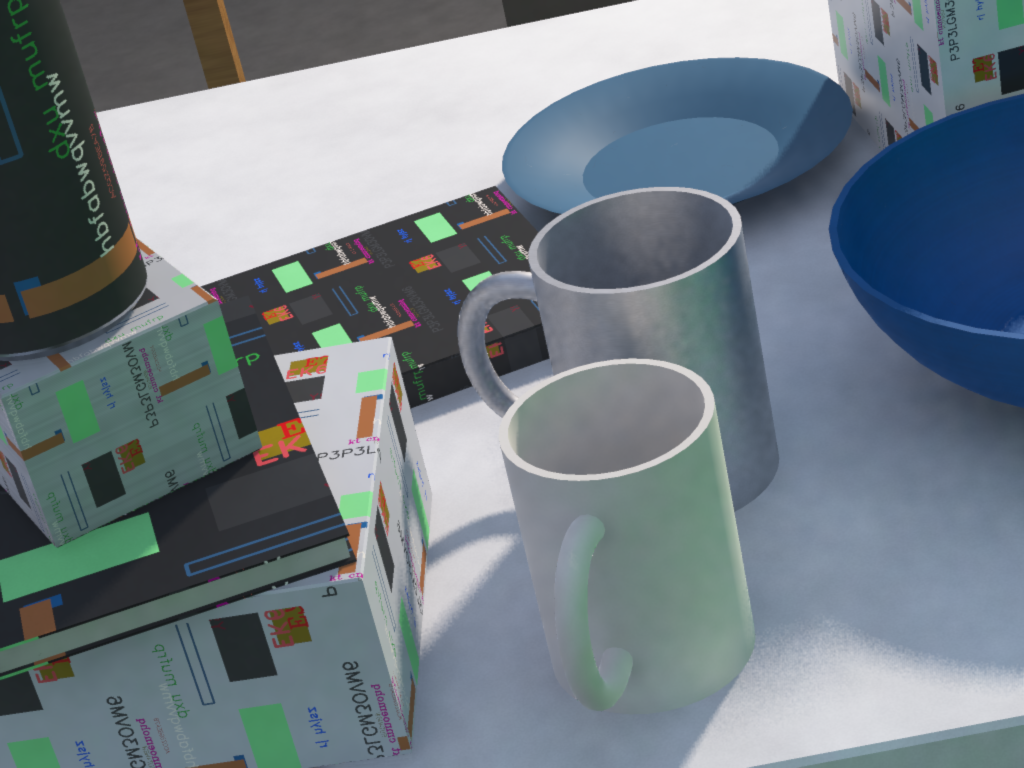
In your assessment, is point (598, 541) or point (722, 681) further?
point (722, 681)

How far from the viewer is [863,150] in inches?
40.38

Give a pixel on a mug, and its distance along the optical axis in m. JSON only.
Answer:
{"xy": [630, 534], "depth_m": 0.683}

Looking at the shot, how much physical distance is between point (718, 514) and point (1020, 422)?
0.171 m

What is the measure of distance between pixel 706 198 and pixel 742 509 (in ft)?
0.368

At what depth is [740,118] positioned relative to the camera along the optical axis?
1069mm

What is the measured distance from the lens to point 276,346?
94.2 centimetres

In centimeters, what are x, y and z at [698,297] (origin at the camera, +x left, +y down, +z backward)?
(-6.3, -2.9, -76.0)

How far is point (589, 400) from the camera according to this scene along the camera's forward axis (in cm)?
73.5

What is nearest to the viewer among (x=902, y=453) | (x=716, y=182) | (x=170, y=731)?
(x=170, y=731)

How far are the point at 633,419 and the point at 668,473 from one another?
63 mm

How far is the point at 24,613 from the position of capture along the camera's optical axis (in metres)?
0.689

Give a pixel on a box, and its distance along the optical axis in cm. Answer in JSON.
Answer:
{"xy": [125, 411], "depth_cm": 71.2}

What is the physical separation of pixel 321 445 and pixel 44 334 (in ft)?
0.360

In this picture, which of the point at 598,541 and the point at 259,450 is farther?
the point at 259,450

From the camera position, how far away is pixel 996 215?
35.36 inches

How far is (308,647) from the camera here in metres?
0.703

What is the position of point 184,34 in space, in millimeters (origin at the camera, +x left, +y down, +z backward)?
(554, -591, -3788)

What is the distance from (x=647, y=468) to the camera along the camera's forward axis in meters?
0.673
